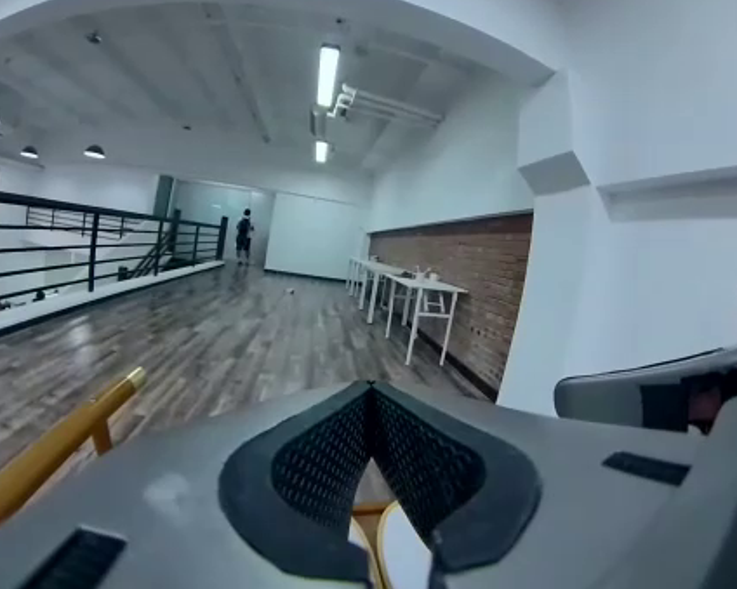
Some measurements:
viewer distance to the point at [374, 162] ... 17 feet.
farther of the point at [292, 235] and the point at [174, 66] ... The point at [292, 235].
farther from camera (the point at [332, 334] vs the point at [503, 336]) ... The point at [332, 334].
